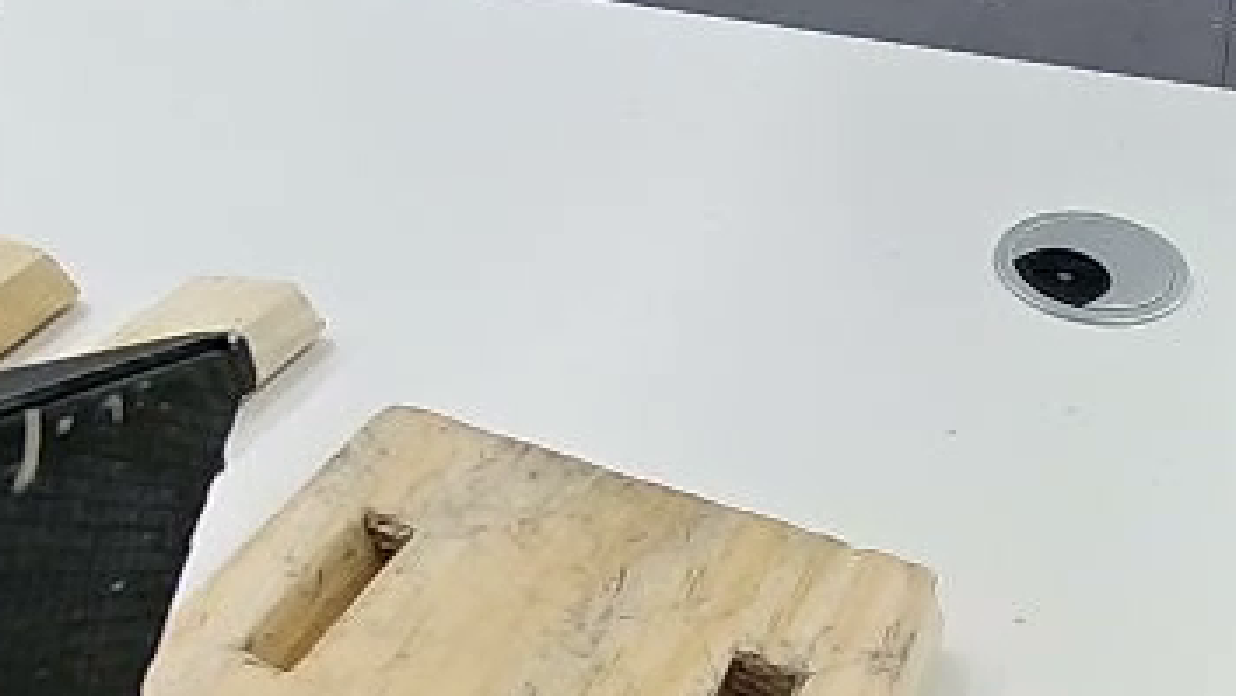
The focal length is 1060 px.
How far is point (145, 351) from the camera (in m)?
0.085
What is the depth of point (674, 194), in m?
0.366
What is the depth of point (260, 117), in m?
0.413
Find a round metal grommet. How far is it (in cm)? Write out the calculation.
Position in the image: (1087, 267)
Edges: (999, 269), (1188, 269)
Span in pixels = 1188 - 999 = 189 px
Actual span ≈ 5.8 cm
Distance = focal length · actual span / span in pixels = 1060 · 5.8 / 189 = 32.5 cm
